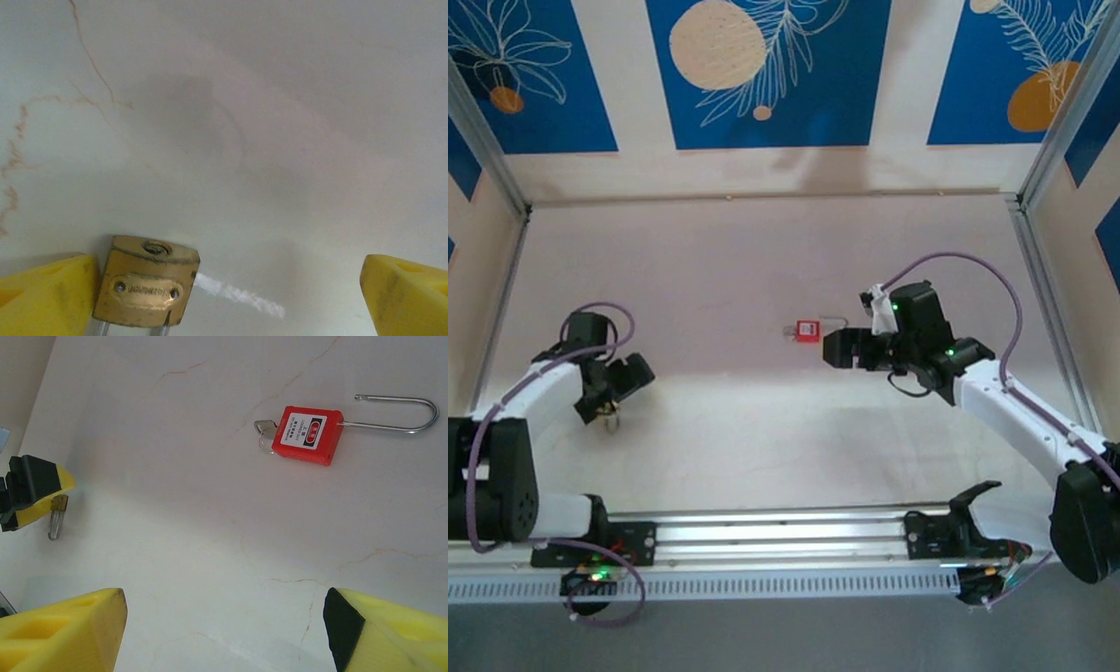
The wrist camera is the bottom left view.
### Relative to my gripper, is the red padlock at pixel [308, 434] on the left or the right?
right

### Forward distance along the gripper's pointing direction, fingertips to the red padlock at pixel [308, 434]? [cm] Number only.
14.4

